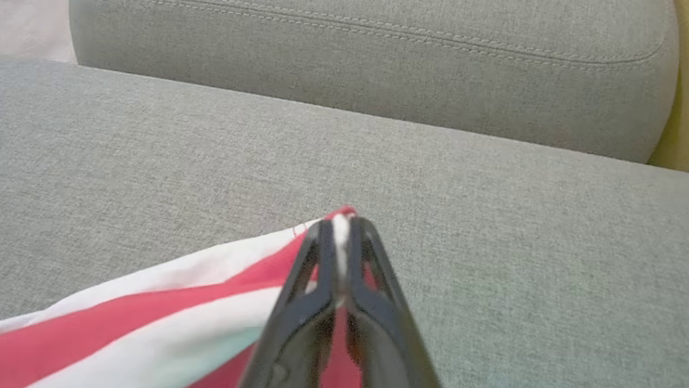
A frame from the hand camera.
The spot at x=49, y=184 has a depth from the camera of 23 cm.
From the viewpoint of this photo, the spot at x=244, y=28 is 36 cm away.
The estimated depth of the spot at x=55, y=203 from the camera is 23 cm.
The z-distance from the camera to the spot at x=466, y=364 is 18 cm.
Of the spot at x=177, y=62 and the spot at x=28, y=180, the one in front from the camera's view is the spot at x=28, y=180.
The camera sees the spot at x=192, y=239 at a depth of 21 cm.
